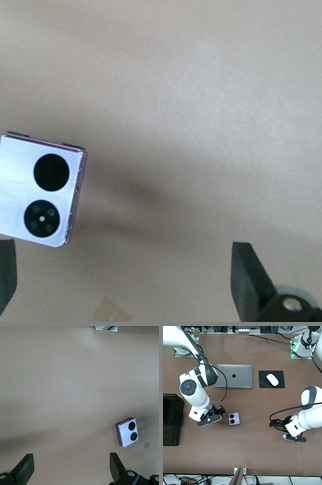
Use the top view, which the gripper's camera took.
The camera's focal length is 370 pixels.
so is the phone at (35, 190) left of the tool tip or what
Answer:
Yes
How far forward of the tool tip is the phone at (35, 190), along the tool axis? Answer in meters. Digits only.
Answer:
0.148
